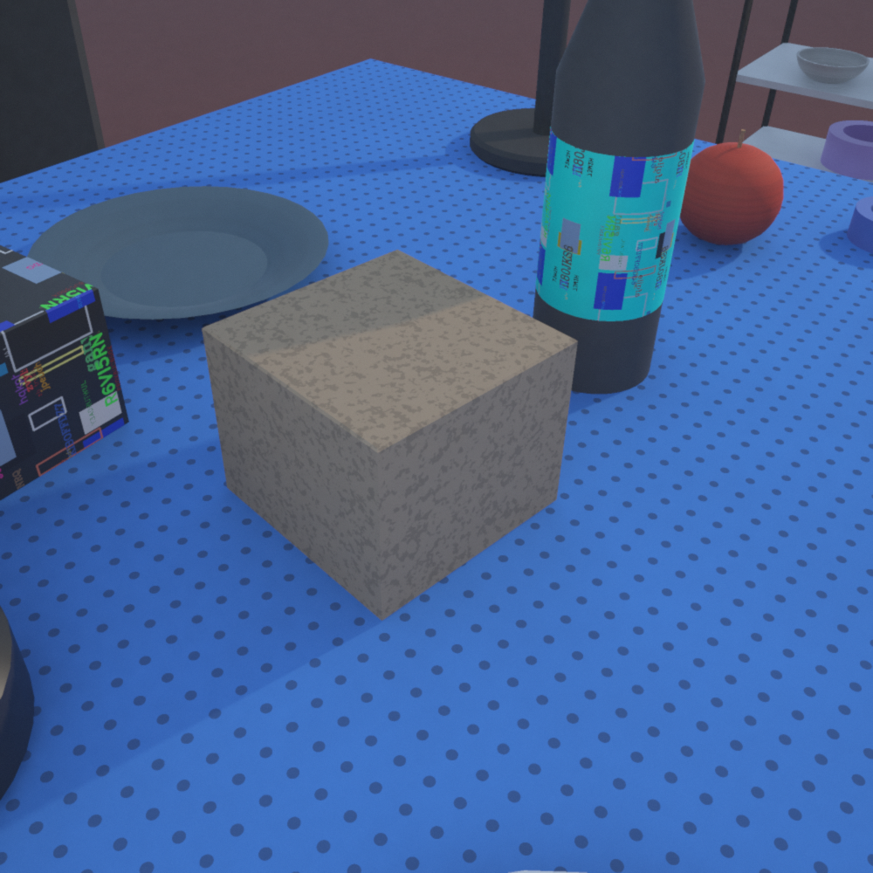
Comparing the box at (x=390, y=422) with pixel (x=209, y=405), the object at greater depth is pixel (x=209, y=405).
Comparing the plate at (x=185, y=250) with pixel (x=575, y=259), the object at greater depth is the plate at (x=185, y=250).
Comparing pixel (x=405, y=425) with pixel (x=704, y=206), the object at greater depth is pixel (x=704, y=206).
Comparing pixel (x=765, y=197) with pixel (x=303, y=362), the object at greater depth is pixel (x=765, y=197).
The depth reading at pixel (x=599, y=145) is 36.5 centimeters.
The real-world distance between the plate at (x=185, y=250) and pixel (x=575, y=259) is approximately 25.1 centimeters.
